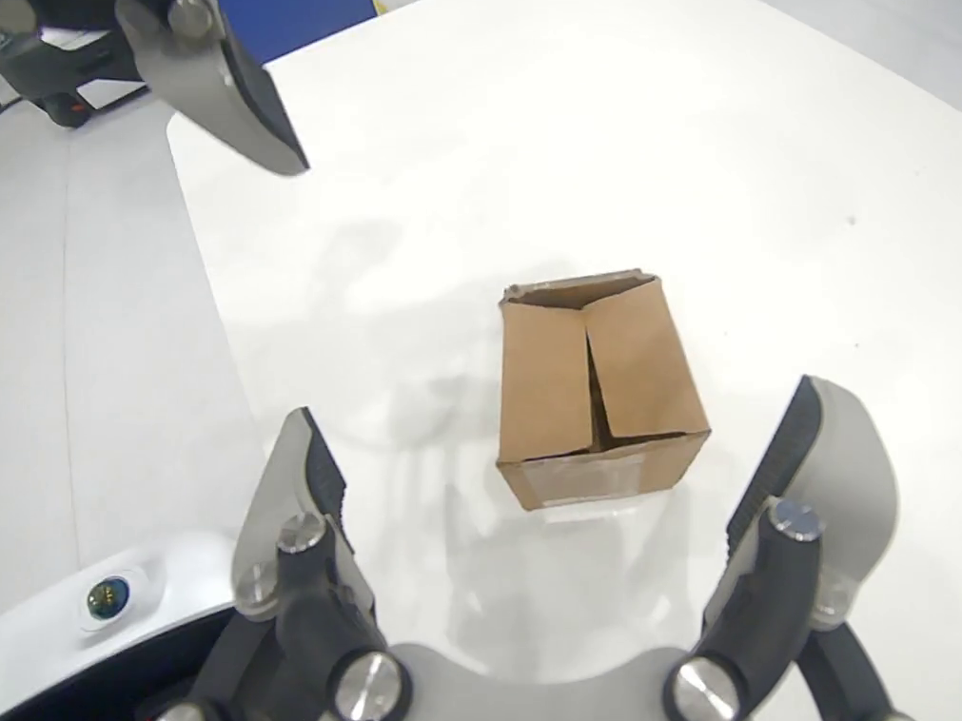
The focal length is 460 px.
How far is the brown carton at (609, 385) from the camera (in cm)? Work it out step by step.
Physical span ≈ 7.7 cm
Edges: (502, 400), (690, 374)
Apparent span = sqrt((690 - 502)^2 + (400 - 374)^2) = 190 px
Depth = focal length * physical span / apparent span = 460 * 7.7 / 190 = 18.6 cm
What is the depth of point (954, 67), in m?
1.471
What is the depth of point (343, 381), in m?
0.284
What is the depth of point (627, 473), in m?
0.205
